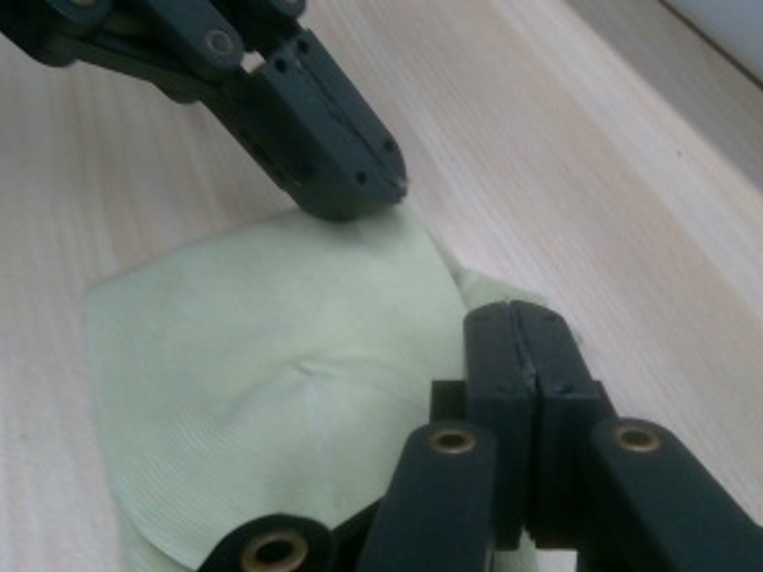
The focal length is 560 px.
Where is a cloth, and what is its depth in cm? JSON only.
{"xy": [278, 340], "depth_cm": 13.2}
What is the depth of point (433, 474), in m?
0.060
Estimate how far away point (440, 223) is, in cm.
15.5
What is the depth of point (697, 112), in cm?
17.8
